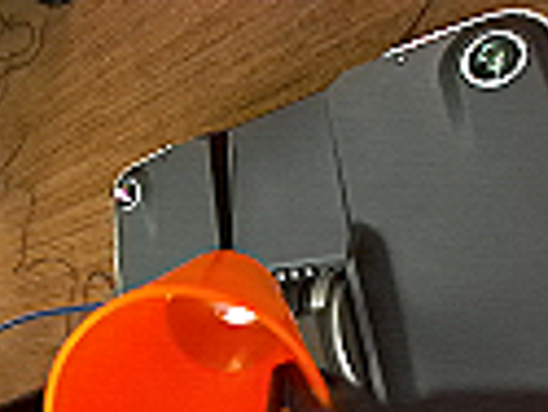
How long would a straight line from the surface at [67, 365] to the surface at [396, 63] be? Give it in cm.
I get 46.1 cm.
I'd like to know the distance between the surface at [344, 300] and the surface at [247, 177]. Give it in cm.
It comes to 27.1 cm.
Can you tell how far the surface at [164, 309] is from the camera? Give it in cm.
The surface at [164, 309] sits about 14.4 cm away.
